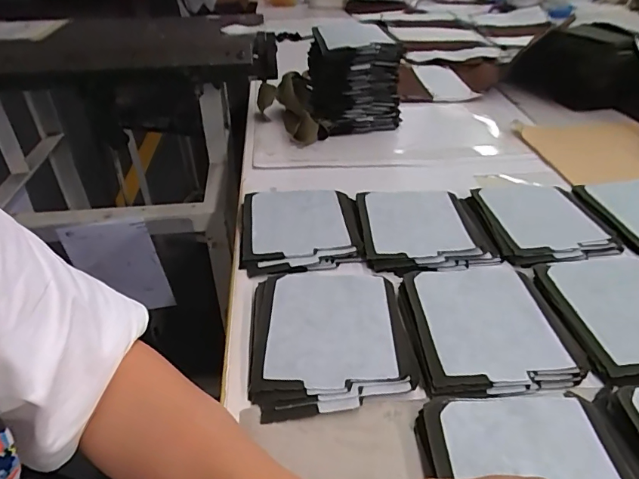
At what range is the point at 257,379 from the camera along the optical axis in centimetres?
36.0

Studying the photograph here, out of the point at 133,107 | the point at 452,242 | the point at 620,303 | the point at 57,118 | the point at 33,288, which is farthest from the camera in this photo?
the point at 133,107

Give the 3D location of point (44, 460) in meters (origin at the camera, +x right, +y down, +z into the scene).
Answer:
(-0.177, 0.143, 0.292)

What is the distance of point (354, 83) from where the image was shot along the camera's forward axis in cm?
69.4

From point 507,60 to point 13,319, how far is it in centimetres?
113.7

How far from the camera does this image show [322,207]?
1.768 feet

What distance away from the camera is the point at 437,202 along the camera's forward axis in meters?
0.56

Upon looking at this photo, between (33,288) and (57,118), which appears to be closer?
(33,288)

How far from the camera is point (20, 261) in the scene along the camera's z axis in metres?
0.27

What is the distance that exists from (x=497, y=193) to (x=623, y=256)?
0.15 metres

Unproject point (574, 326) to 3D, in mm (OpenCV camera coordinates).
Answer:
(225, 77, 399)

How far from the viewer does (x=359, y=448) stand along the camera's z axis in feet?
1.06

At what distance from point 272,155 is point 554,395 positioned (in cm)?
48.9

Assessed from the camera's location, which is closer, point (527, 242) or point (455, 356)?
point (455, 356)

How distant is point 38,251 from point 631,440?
43.0 cm

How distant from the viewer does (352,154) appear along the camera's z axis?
2.290 ft

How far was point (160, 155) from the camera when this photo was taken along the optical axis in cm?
153.1

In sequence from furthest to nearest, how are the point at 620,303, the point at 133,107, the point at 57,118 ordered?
1. the point at 133,107
2. the point at 57,118
3. the point at 620,303

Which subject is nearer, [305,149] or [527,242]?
[527,242]

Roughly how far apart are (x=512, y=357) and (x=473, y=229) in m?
0.17

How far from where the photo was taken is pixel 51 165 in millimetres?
1012

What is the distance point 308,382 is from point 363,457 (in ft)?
0.22

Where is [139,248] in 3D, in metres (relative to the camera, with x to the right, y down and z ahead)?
(-0.313, 0.016, 0.783)
